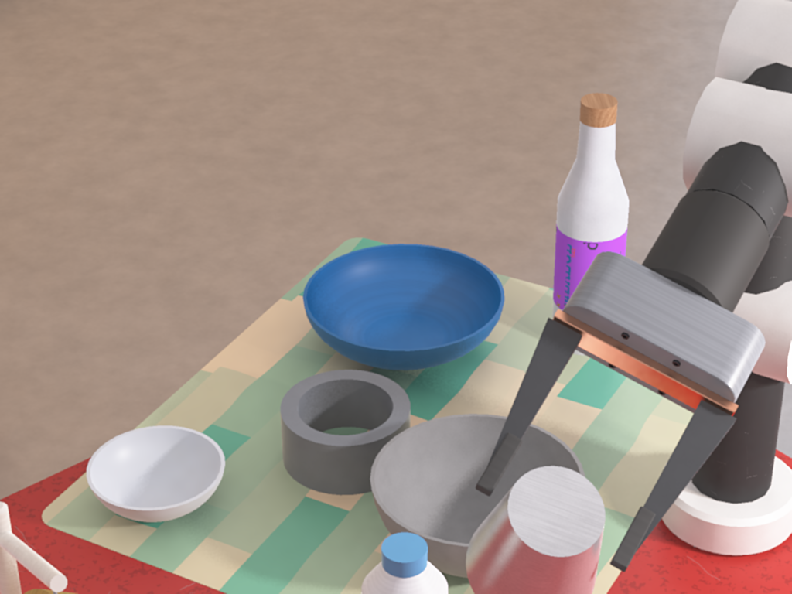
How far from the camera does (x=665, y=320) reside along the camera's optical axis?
1.038m

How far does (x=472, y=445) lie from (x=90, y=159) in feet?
6.644

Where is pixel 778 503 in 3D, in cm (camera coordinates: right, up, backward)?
(28.4, -15.3, -129.6)

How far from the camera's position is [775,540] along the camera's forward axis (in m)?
1.299

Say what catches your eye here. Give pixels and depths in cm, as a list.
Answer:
- cup [540, 537]: 93.9 cm

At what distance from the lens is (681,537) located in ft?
4.298

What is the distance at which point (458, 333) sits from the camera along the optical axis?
1.548 metres

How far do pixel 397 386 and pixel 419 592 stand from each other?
29.9cm

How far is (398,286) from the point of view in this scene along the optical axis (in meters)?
1.597

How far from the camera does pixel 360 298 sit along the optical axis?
158.4cm

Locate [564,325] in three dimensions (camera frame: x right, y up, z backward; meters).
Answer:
(0.102, -0.017, -1.051)

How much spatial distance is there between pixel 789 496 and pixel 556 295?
0.303 m

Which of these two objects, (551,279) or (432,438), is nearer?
(432,438)

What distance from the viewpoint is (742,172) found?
109.5 centimetres

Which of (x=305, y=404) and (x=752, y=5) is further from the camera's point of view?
(x=305, y=404)

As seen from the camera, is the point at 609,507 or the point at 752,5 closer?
the point at 752,5

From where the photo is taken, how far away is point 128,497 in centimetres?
135.8

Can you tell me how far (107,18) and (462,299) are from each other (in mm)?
2410
